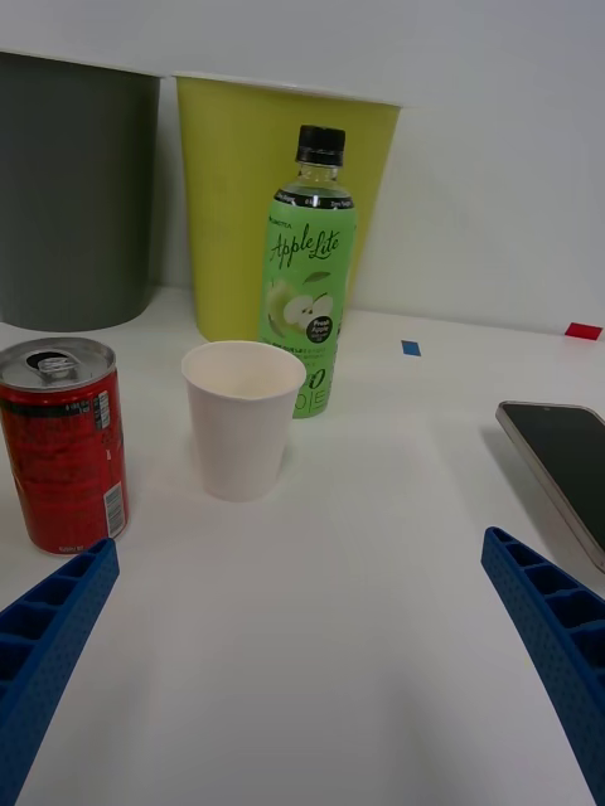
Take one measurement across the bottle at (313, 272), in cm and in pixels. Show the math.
Real size: about 5.8 cm
Opposite edges: (264, 266), (346, 277)
Apparent size = sqrt((346 - 264)^2 + (277 - 266)^2) = 83 px
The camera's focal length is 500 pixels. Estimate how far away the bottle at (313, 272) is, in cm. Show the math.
Distance = focal length * real size / apparent size = 500 * 5.8 / 83 = 34.9 cm
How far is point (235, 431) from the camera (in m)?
0.273
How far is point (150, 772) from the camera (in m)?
0.181
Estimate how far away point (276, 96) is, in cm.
35.0
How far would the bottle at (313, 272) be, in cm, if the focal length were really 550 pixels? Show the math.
Distance = focal length * real size / apparent size = 550 * 5.8 / 83 = 38.4 cm
